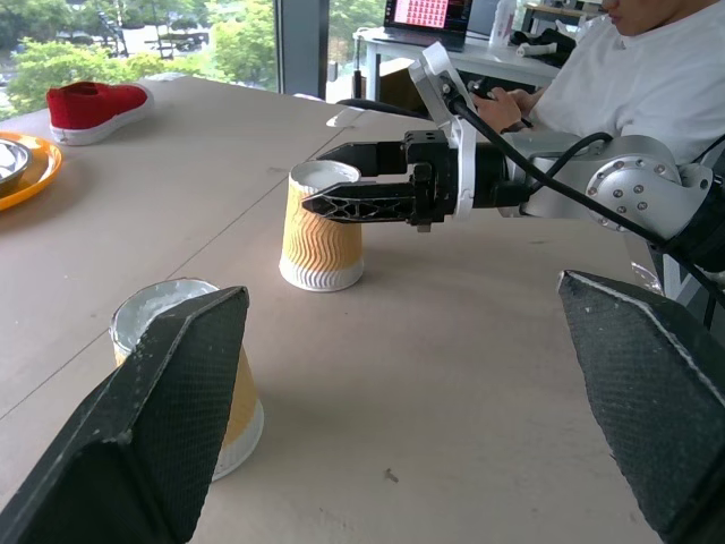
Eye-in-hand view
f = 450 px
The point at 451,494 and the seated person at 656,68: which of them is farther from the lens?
The seated person at 656,68

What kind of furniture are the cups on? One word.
Table

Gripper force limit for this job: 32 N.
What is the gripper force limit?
32 N

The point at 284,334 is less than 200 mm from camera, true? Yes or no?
No

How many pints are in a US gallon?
There are 8 pints in a US gallon.

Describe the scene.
A robot arm reaches across a table with its black gripper at a ribbed paper cup, while another cup stands nearer the camera between two dark gripper fingers. A red shoe and an orange plate with a metal dish are on the left. Behind, a person in a white top sits near a desk with a laptop, beside large windows overlooking trees.

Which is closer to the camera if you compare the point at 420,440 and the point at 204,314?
The point at 204,314

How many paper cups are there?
Two cups

